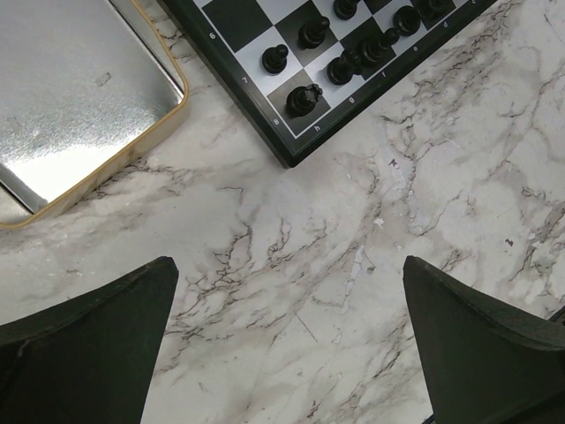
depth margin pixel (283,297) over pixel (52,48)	50 millimetres
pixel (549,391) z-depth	58 millimetres
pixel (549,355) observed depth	58 millimetres
